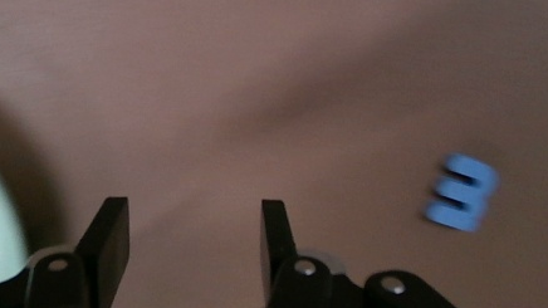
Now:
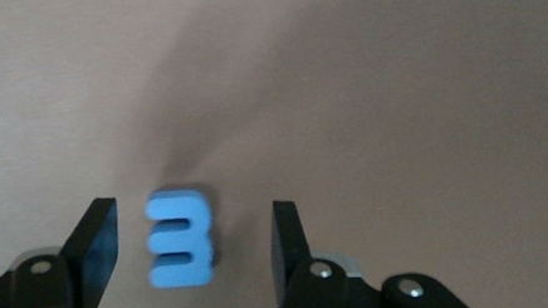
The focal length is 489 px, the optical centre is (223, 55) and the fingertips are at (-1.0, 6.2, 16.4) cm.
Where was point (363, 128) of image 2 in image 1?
out of view
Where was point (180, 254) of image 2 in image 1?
[460, 203]
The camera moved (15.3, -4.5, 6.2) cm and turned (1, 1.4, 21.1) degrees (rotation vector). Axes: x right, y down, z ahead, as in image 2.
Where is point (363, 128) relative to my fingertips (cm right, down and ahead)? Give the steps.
In image 1: out of view, so can't triangulate
Depth ≈ 19.4 cm
Right of the camera = (x - centre x) · depth / focal length = (363 - 223) · 19.4 / 489 = 5.6 cm
Down from the camera = (y - centre y) · depth / focal length = (128 - 55) · 19.4 / 489 = 2.9 cm
From the fingertips = (right, down, depth) - fingertips = (5.6, 2.9, 19.4) - (-1.0, 6.2, 16.4) = (6.6, -3.3, 3.0) cm
Would the fingertips close on that exact spot? no
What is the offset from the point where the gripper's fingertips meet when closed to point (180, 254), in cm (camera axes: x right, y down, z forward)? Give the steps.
In image 1: (460, 203)
Lens distortion: small
Corrected for the turn = (460, 203) rotated by (-1, -1.4, -21.1) degrees = (485, 118)
Shift in x = 485 - 180 = 305 px
Pixels from centre = 485 - 223 = 262 px
Depth = (focal length · move right - pixels from centre · move ahead) / shift = (489 · 15.3 - 262 · 6.2) / 305 = (7481.7 - 1624.4) / 305 = 5857.3 / 305 = 19.2 cm
Right of the camera = (x - centre x) · depth / focal length = (180 - 223) · 19.2 / 489 = -1.7 cm
Down from the camera = (y - centre y) · depth / focal length = (254 - 55) · 19.2 / 489 = 7.8 cm
From the fingertips = (right, down, depth) - fingertips = (-1.7, 7.8, 19.2) - (-1.0, 6.2, 16.4) = (-0.7, 1.6, 2.8) cm
Would the fingertips close on that exact spot? no
